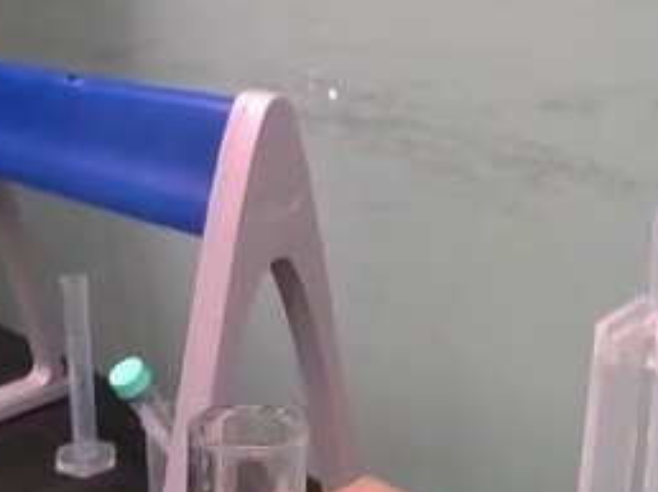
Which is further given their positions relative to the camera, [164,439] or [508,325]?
[508,325]

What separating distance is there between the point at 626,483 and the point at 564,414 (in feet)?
1.219

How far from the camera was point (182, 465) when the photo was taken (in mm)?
478

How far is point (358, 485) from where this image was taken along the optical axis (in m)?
0.558

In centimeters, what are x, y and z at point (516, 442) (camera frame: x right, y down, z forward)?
(15.4, 16.5, 88.1)

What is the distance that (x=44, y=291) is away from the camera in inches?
28.50

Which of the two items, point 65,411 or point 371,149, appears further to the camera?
point 371,149

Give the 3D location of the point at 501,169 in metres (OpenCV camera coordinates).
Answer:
(0.134, -0.062, 0.828)

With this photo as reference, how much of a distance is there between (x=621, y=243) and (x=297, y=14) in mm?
352

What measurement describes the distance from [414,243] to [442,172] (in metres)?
0.072

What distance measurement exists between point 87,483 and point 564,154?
42.7cm

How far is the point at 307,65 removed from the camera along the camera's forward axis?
92.8 cm

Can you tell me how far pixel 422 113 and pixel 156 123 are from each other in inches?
15.58

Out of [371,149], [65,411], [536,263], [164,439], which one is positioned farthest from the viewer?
[371,149]

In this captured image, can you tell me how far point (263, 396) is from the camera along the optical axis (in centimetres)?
106.1

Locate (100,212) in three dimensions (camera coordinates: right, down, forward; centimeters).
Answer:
(-27.4, -4.0, 118.3)

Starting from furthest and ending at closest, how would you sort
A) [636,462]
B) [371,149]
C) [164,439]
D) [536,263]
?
1. [371,149]
2. [536,263]
3. [164,439]
4. [636,462]

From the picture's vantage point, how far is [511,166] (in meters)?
0.821

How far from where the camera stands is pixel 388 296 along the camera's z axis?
36.68 inches

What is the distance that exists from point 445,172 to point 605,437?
1.431 ft

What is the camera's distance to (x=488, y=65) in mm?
813

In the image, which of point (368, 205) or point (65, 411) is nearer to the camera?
point (65, 411)

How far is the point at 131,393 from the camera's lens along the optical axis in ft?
1.829
